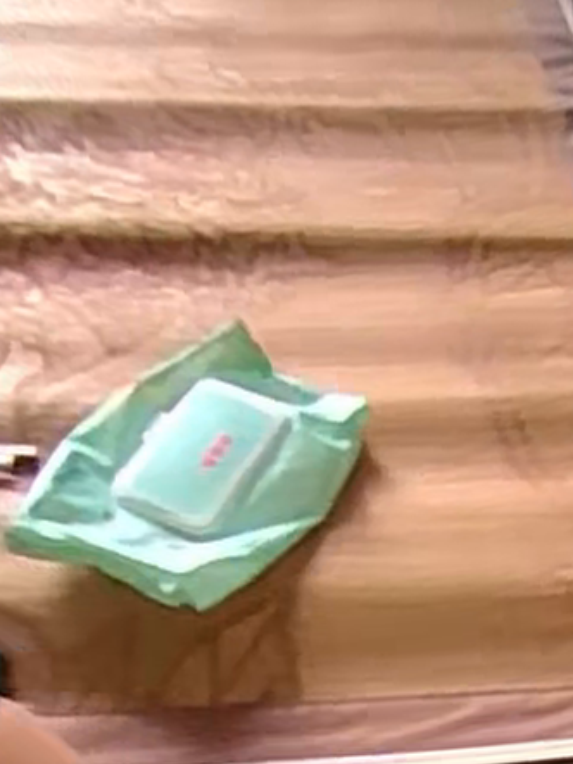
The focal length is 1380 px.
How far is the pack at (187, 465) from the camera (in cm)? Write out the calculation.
Edges: (243, 323), (92, 569)
Actual size ≈ 15.4 cm
Apparent size = √((243 - 92)² + (569 - 323)²) = 289 px
Depth = focal length · actual size / apparent size = 1380 · 15.4 / 289 = 73.5 cm
